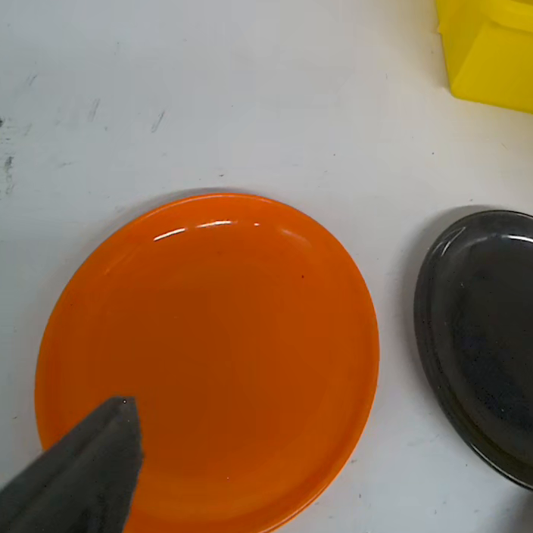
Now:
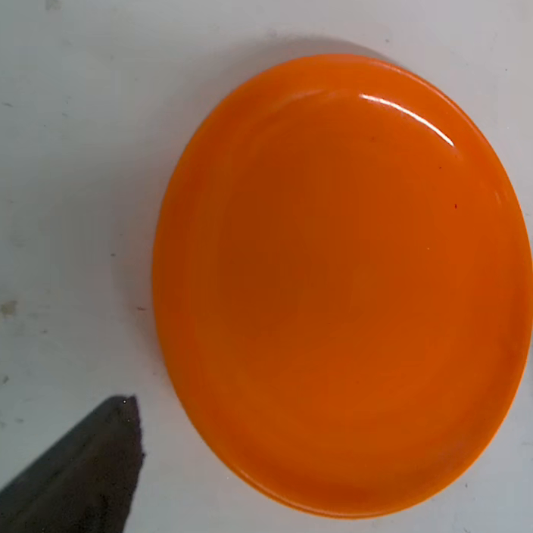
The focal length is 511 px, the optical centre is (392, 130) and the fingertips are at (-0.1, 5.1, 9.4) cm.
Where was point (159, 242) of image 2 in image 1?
[36, 393]
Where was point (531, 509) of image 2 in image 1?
[428, 497]
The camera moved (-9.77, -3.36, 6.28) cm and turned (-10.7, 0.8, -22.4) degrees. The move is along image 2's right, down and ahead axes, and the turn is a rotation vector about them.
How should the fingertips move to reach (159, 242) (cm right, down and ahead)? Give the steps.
In image 1: (36, 393)
Lens distortion: small
Corrected for the turn = (36, 393) rotated by (10.7, -0.8, 22.4) degrees = (-10, 140)
Disparity in x = -10 - 159 = -169 px
Pixels from centre = -10 - 392 = -402 px
Depth = (focal length · move right - pixels from centre · move ahead) / disparity = (511 · (-9.77) - (-402) · 6.28) / (-169) = (-4992.47 - (-2524.56)) / (-169) = -2467.91 / (-169) = 14.6 cm
Right of the camera ≈ -6.7 cm
Down from the camera ≈ 3.0 cm
From the fingertips = (right, down, depth) - fingertips = (-6.7, 3.0, 14.6) - (-0.1, 5.1, 9.4) = (-6.6, -2.1, 5.2) cm
Between the fingers? no
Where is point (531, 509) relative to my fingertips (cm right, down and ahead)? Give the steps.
In image 1: (428, 497)
Lens distortion: small
Corrected for the turn = (428, 497) rotated by (10.7, -0.8, 22.4) degrees = (307, 357)
Disparity in x = 307 - 531 = -224 px
Pixels from centre = 307 - 392 = -85 px
Depth = (focal length · move right - pixels from centre · move ahead) / disparity = (511 · (-9.77) - (-85) · 6.28) / (-224) = (-4992.47 - (-533.8)) / (-224) = -4458.67 / (-224) = 19.9 cm
Right of the camera ≈ 5.5 cm
Down from the camera ≈ 13.8 cm
From the fingertips = (right, down, depth) - fingertips = (5.5, 13.8, 19.9) - (-0.1, 5.1, 9.4) = (5.6, 8.7, 10.5) cm
Between the fingers? no
